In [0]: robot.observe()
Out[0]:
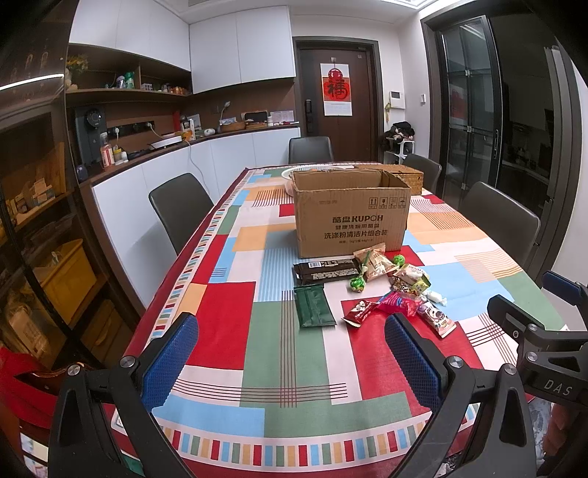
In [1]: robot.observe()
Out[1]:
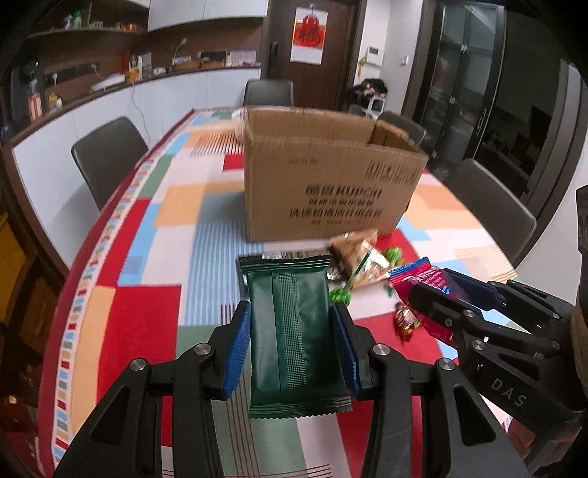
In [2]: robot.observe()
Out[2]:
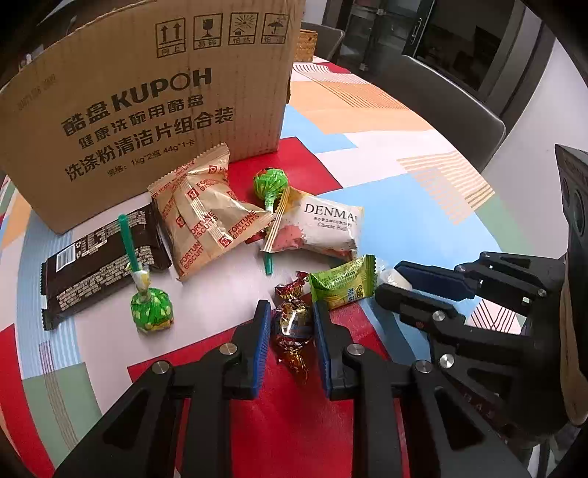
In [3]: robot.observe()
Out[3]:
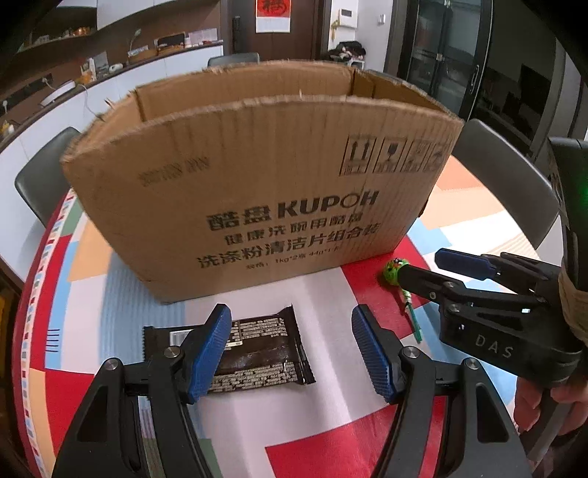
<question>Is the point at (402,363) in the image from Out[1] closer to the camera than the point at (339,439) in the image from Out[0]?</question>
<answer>yep</answer>
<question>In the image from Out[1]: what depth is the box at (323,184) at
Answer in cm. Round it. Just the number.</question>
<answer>25</answer>
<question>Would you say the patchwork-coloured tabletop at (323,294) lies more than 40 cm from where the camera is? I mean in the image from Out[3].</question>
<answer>nope</answer>
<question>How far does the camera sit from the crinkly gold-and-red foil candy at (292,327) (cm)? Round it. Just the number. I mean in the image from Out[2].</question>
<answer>11</answer>
